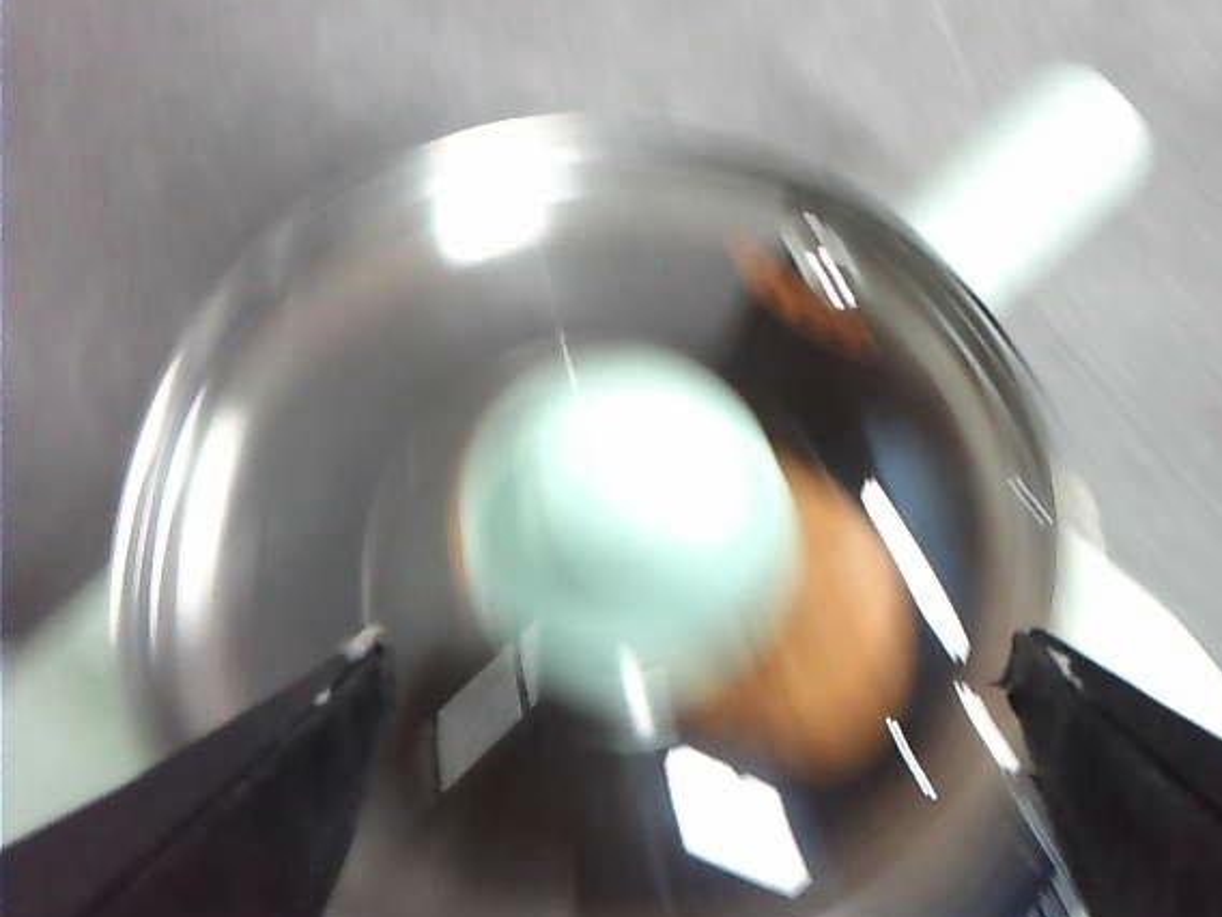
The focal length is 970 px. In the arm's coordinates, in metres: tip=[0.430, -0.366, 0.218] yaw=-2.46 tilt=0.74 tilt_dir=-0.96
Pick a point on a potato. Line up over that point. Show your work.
Potato: at (829, 636)
Going straight down, the gripper lands at: (696, 704)
Error right in the image ≈ 0.024 m
Error up in the image ≈ 0.012 m
Image right, in the arm's axes = (cos(yaw), sin(yaw)) = (cos(-2.46), sin(-2.46)) = (-0.777, -0.630)
Image up, in the arm's axes = (-sin(yaw), cos(yaw)) = (0.630, -0.777)
Move = error right · image right + error up · image up = 0.024 · (-0.777, -0.630) + 0.012 · (0.630, -0.777) = (-0.011, -0.024) m
New position = tip + move = (0.430, -0.366) + (-0.011, -0.024) = (0.419, -0.390) m
Distance to move = √((-0.011)² + (-0.024)²) = 0.026 m
Lined up before the move (within 0.02 m)? 0.026 ≥ 0.02, so no
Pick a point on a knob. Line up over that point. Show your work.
Knob: at (624, 517)
Going straight down, the gripper lands at: (696, 704)
Error right in the image ≈ -0.012 m
Error up in the image ≈ 0.021 m
Image right, in the arm's axes = (cos(yaw), sin(yaw)) = (cos(-2.46), sin(-2.46)) = (-0.777, -0.630)
Image up, in the arm's axes = (-sin(yaw), cos(yaw)) = (0.630, -0.777)
Move = error right · image right + error up · image up = -0.012 · (-0.777, -0.630) + 0.021 · (0.630, -0.777) = (0.023, -0.009) m
New position = tip + move = (0.430, -0.366) + (0.023, -0.009) = (0.453, -0.375) m
Distance to move = √(0.023² + (-0.009)²) = 0.025 m
Lined up before the move (within 0.02 m)? 0.025 ≥ 0.02, so no
